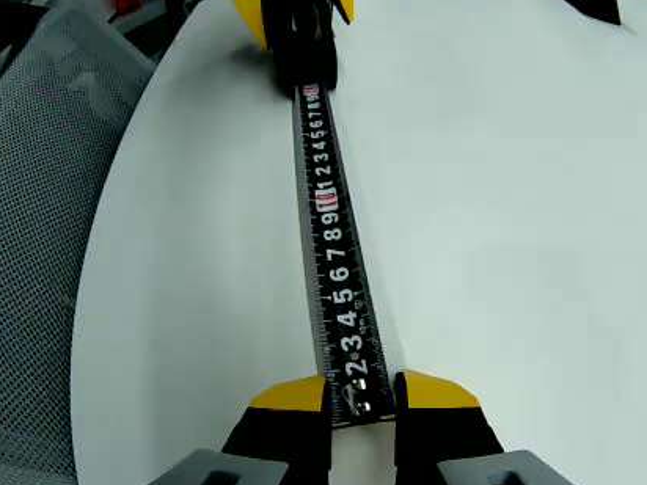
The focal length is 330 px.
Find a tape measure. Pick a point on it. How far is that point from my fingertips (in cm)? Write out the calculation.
Where the fingertips would meet: at (373, 363), depth ≈ 12.5 cm
Tape measure: at (346, 328), depth ≈ 12.4 cm
Forward = object depth − fingertip depth = 12.4 − 12.5 = -0.1 cm
Right of the fingertips ≈ -1.1 cm
Down from the fingertips ≈ -1.6 cm
Distance = √(forward² + right² + down²) = √((-0.1)² + (-1.1)² + (-1.6)²) = 1.9 cm
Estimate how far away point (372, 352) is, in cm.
11.8
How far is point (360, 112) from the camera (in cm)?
21.6
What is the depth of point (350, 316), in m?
0.13
